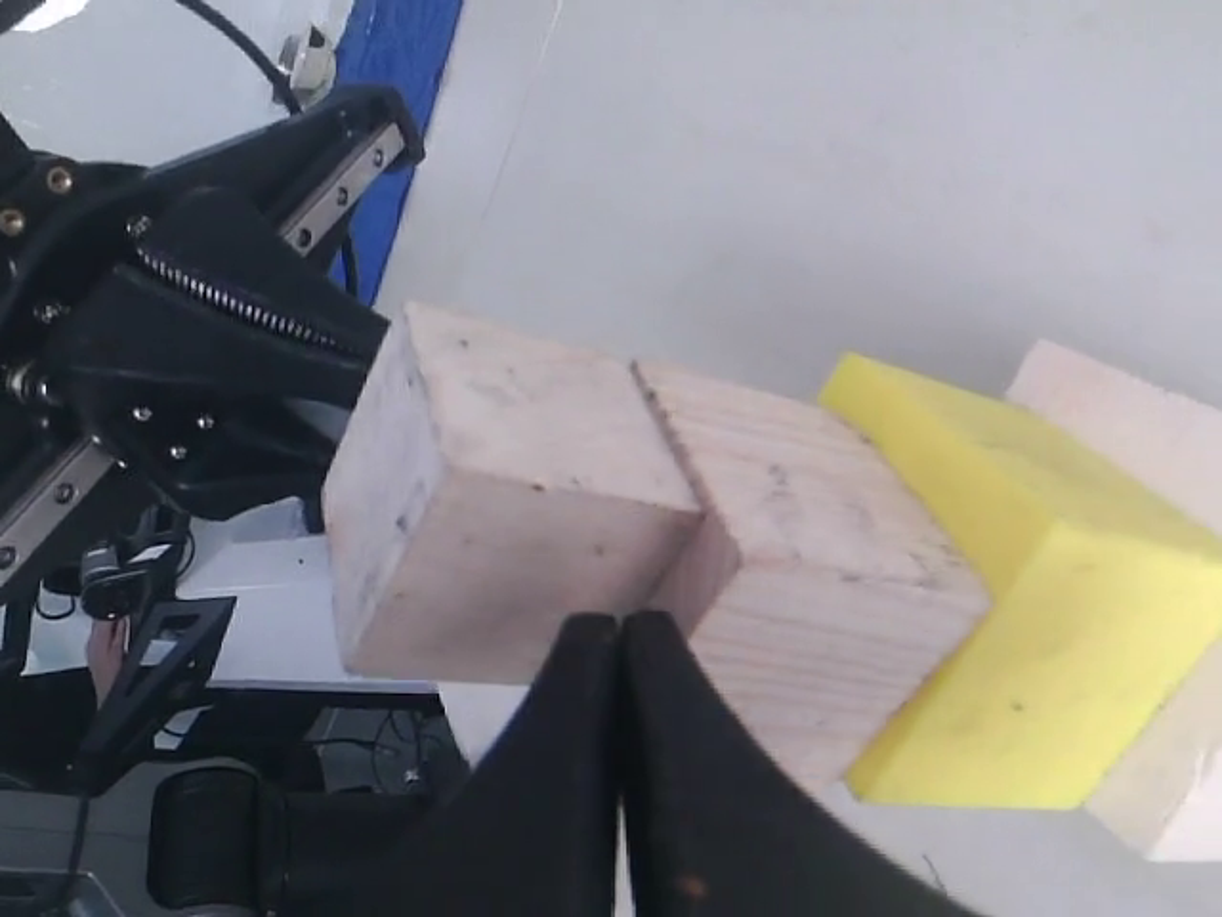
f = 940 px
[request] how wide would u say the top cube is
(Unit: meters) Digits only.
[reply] 0.06
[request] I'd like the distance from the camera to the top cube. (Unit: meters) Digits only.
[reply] 0.12
